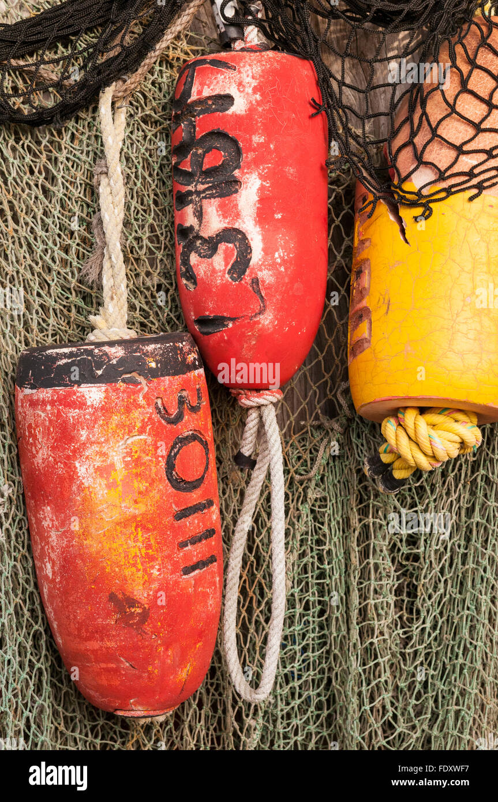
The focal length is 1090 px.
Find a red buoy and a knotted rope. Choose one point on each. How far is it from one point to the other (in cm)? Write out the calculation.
Red buoy: at (124, 514), depth ≈ 78.3 cm
Knotted rope: at (243, 524), depth ≈ 89.3 cm
Offset in the image plane ≈ 8.7 cm
Depth offset = 89.3 - 78.3 = 11.0 cm
Straight-line distance = sqrt(offset in the image plane^2 + depth offset^2) = sqrt(8.7^2 + 11.0^2) = 14.0 cm
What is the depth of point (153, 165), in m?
0.904
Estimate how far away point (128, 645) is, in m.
0.795
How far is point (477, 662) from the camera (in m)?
0.954
